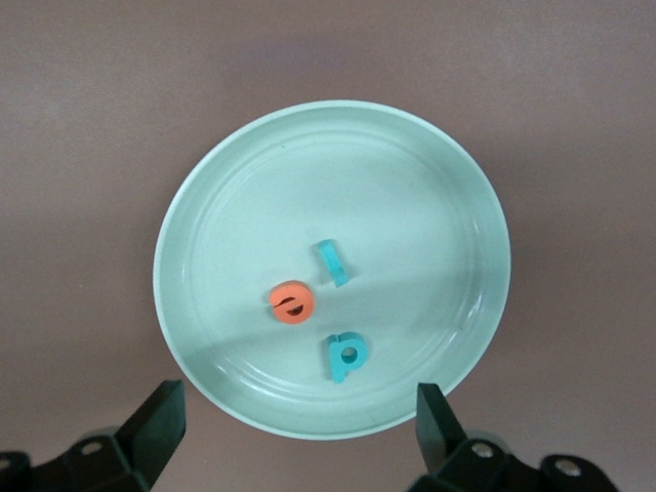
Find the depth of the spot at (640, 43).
0.228 metres

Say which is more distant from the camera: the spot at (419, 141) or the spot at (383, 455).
the spot at (383, 455)

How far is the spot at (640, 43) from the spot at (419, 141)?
0.146 metres

